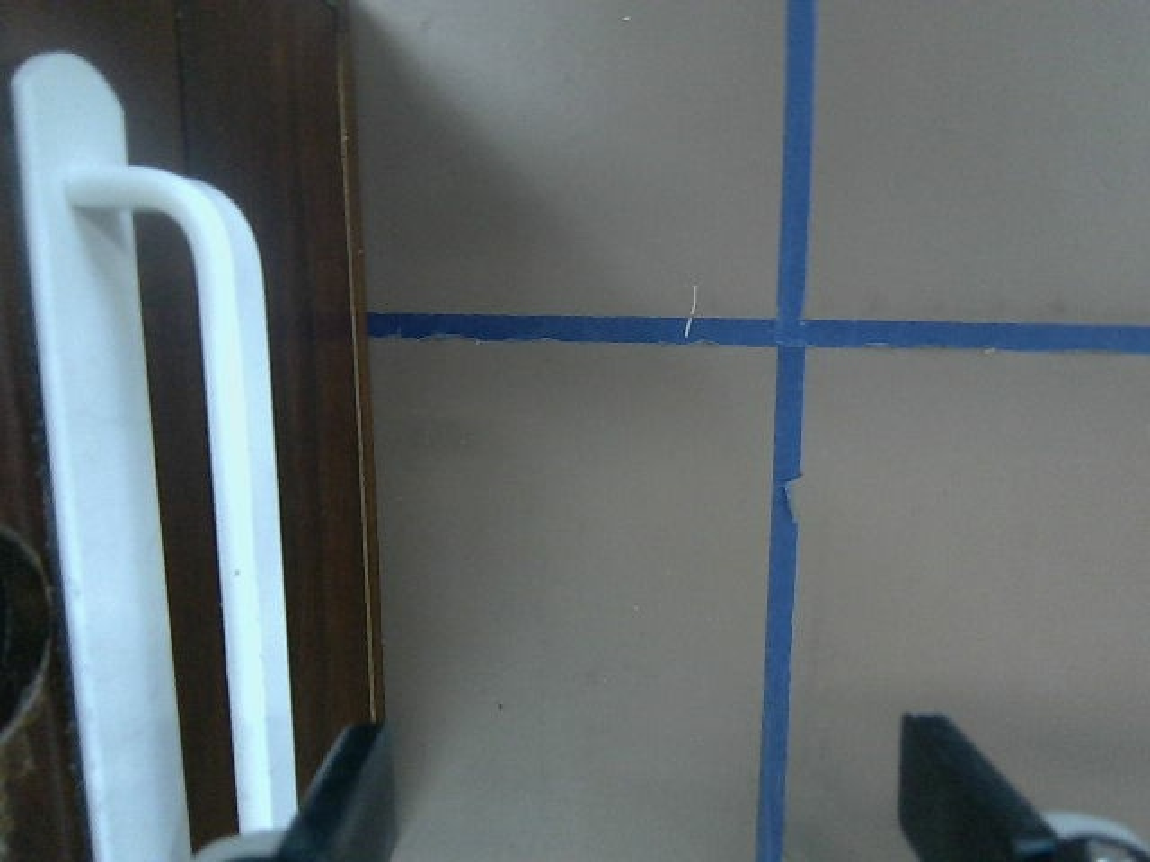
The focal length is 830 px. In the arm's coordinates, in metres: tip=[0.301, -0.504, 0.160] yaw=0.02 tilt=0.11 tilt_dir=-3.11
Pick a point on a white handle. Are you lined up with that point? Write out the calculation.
White handle: at (81, 189)
Going straight down, the gripper lands at: (658, 543)
Error right in the image ≈ -0.106 m
Error up in the image ≈ 0.107 m
Image right, in the arm's axes = (cos(yaw), sin(yaw)) = (cos(0.02), sin(0.02)) = (1.000, 0.020)
Image up, in the arm's axes = (-sin(yaw), cos(yaw)) = (-0.020, 1.000)
Move = error right × image right + error up × image up = -0.106 × (1.000, 0.020) + 0.107 × (-0.020, 1.000) = (-0.108, 0.105) m
Goal = tip + move = (0.301, -0.504) + (-0.108, 0.105) = (0.193, -0.399) m
Length of the move = √((-0.108)² + 0.105²) = 0.151 m
Lined up (within 0.02 m)? 0.151 ≥ 0.02, so no
